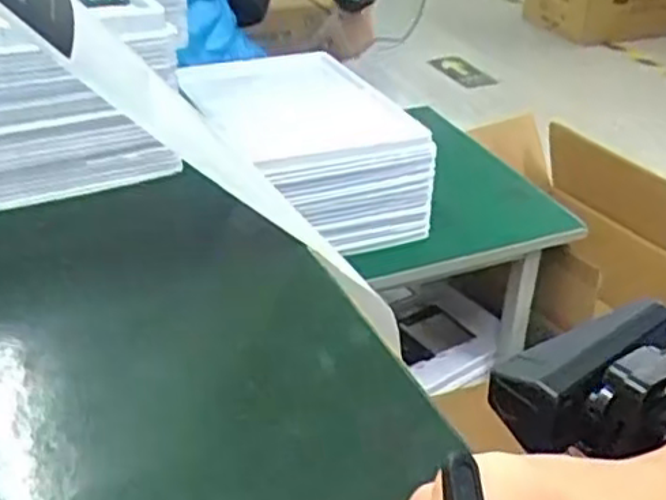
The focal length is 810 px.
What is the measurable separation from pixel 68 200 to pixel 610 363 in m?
0.372

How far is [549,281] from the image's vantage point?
3.276 feet

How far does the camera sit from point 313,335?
1.347ft

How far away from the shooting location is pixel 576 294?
1035 millimetres

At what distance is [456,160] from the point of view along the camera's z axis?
911 mm

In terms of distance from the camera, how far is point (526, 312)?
41.75 inches

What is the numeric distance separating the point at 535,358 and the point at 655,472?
0.062 meters

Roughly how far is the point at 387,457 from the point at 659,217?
1.184m

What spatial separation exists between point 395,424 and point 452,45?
2394 mm

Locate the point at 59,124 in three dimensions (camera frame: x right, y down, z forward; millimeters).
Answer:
(-167, -77, 495)

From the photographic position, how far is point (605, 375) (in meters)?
0.265

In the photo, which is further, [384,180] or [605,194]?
[605,194]

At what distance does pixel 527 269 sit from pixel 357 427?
2.232 ft

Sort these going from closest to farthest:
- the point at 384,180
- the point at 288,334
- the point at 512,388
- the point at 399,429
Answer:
the point at 512,388 < the point at 399,429 < the point at 288,334 < the point at 384,180

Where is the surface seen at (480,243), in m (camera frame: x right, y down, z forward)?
(0.173, -0.008, 0.946)

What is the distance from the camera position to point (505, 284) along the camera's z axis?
43.22 inches

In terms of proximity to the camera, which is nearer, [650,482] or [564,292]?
[650,482]

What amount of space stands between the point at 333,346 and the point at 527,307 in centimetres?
70.9

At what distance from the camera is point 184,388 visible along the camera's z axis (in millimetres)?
392

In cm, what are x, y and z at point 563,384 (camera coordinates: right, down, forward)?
(7.6, 4.5, 26.6)

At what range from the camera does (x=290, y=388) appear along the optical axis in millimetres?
381

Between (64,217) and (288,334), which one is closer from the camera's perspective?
(288,334)

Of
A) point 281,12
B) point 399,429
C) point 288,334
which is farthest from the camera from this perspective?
point 281,12
